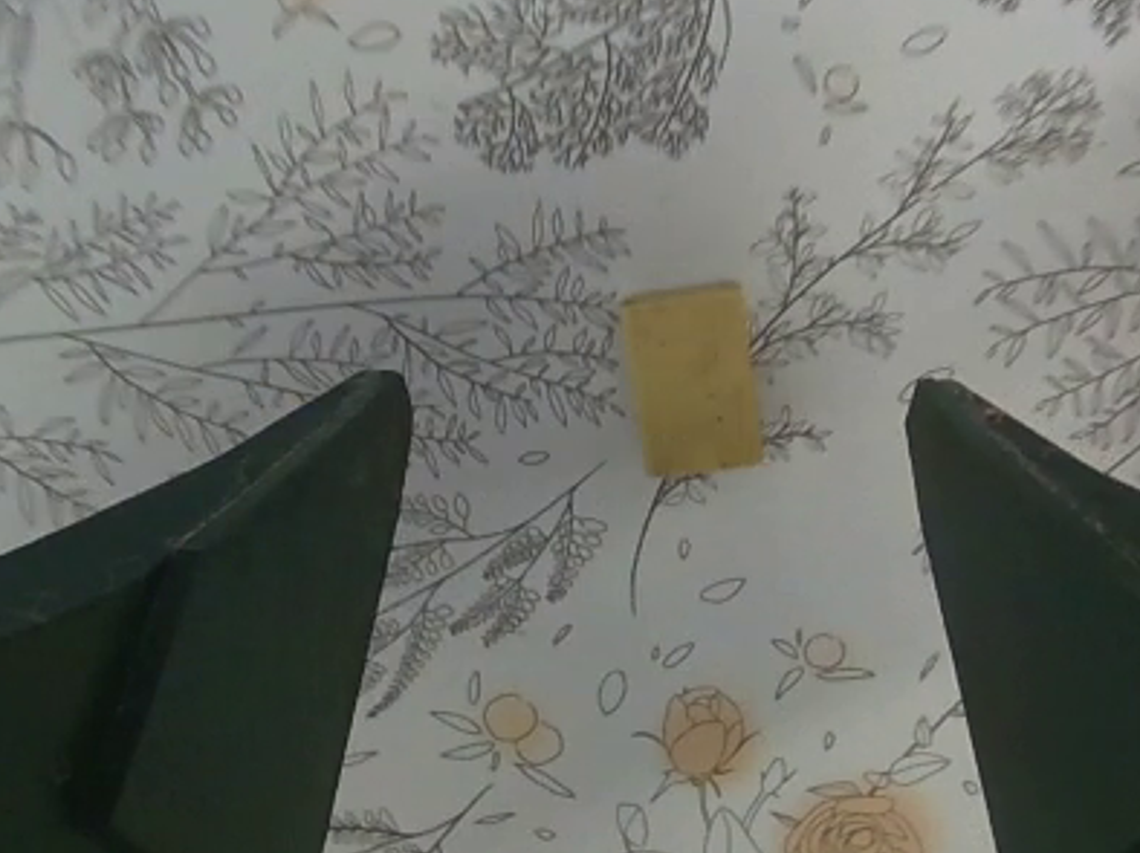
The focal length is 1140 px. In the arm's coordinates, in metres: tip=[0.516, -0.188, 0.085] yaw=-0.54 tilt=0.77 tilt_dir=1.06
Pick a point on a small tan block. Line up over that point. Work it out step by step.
Small tan block: at (684, 333)
Going straight down, the gripper lands at: (667, 336)
Gap right in the image ≈ 0.003 m
Gap up in the image ≈ 0.001 m
Image right, in the arm's axes = (cos(yaw), sin(yaw)) = (cos(-0.54), sin(-0.54)) = (0.858, -0.514)
Image up, in the arm's axes = (-sin(yaw), cos(yaw)) = (0.514, 0.858)
Move = gap right * image right + gap up * image up = 0.003 * (0.858, -0.514) + 0.001 * (0.514, 0.858) = (0.003, -0.001) m
Target = tip + move = (0.516, -0.188) + (0.003, -0.001) = (0.519, -0.189) m
Length of the move = sqrt(0.003^2 + (-0.001)^2) = 0.003 m
Lined up before moving (within 0.02 m)? 0.003 < 0.02, so yes
